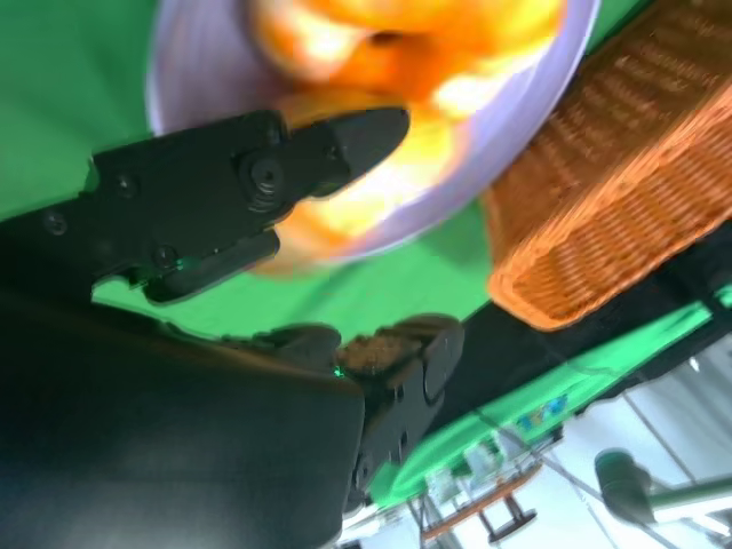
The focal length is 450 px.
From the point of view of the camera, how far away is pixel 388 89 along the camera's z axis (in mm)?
133

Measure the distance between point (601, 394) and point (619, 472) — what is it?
0.383 m

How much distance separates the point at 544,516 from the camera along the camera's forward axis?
1813 mm

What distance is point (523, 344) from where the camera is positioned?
811 millimetres

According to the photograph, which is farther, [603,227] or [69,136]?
[603,227]

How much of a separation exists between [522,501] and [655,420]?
63.0cm

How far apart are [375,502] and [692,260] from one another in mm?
703

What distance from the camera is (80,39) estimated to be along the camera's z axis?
0.134 meters

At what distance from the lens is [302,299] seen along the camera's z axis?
0.980ft

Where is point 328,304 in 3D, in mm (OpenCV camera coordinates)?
(-32, 22, 321)

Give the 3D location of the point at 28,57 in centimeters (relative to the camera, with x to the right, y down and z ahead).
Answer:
(-10.3, -6.5, 13.2)

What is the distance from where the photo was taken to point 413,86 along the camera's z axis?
0.433 feet

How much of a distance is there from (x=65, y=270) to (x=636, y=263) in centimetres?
36.4

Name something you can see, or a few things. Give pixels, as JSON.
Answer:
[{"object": "blurred bread", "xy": [389, 47]}]

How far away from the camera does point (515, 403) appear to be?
79.9 centimetres

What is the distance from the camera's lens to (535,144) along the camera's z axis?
247 mm

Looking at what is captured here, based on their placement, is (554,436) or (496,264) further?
(554,436)

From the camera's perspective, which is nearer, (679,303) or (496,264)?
(496,264)
